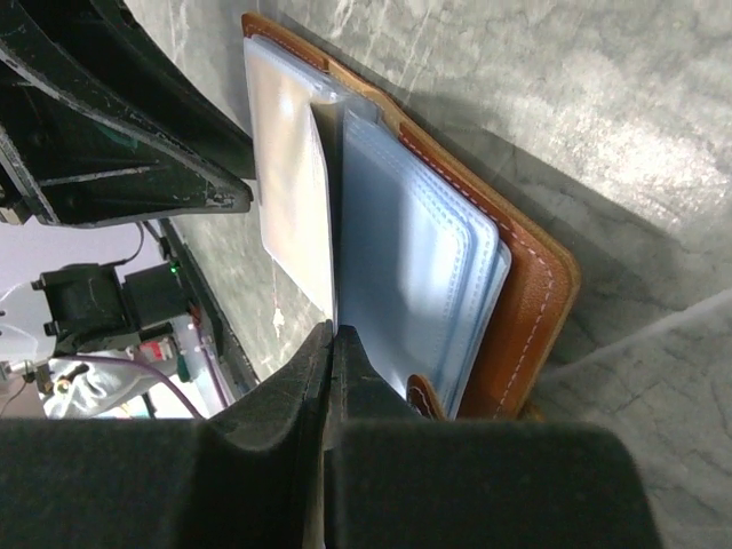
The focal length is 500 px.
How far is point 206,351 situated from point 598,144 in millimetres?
603

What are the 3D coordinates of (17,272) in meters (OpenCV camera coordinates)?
(-0.519, -0.003, 0.721)

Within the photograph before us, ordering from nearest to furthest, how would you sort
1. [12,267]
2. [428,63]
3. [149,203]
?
[428,63], [149,203], [12,267]

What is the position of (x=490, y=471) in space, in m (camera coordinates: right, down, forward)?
(0.008, 0.012, 0.031)

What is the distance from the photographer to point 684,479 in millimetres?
91

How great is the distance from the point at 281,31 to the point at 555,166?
0.371 feet

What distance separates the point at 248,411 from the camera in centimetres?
8.1

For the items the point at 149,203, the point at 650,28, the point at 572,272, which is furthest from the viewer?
the point at 149,203

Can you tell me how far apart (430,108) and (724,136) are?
2.54 inches

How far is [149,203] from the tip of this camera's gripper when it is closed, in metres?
0.11

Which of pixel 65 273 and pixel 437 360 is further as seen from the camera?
pixel 65 273

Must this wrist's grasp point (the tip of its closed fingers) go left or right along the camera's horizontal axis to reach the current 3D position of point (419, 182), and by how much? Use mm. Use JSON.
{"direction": "right", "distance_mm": 22}

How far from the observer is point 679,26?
69 mm

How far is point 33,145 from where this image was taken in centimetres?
18.1

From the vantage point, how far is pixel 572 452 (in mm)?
32

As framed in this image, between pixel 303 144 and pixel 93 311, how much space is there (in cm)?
40.8

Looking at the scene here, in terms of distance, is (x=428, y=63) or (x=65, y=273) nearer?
(x=428, y=63)

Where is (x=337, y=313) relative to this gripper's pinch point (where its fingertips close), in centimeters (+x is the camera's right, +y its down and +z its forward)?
(0.0, -0.4, 2.1)

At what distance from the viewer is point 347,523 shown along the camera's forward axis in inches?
1.16

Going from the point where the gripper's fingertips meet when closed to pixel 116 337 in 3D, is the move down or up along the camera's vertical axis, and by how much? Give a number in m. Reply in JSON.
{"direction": "down", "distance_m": 0.046}

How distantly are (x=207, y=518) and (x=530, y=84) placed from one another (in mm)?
89

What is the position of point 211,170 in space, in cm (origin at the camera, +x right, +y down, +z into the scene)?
(-6.1, -4.1, 19.4)

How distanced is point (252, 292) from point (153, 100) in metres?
0.17

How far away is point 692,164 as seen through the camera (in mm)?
73

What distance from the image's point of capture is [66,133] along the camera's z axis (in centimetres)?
18.6

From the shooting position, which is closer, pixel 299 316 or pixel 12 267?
pixel 299 316

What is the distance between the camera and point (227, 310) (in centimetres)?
44.5
